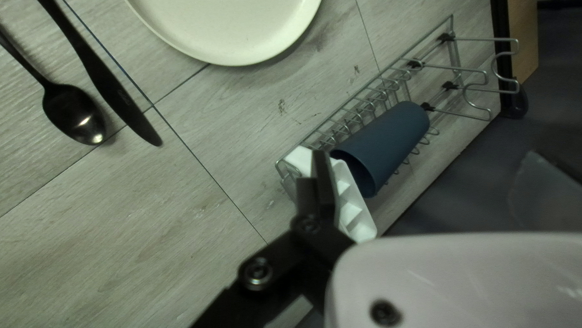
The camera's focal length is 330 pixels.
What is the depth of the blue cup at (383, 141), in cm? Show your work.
Real size ≈ 7.3 cm
Edges: (369, 123), (401, 163)
Apparent size = √((401 − 369)² + (163 − 123)²) = 51 px
Distance = focal length × real size ÷ apparent size = 330 × 7.3 ÷ 51 = 47.2 cm
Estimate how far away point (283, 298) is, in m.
0.103
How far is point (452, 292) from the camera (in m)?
0.070
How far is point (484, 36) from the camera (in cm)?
64.0
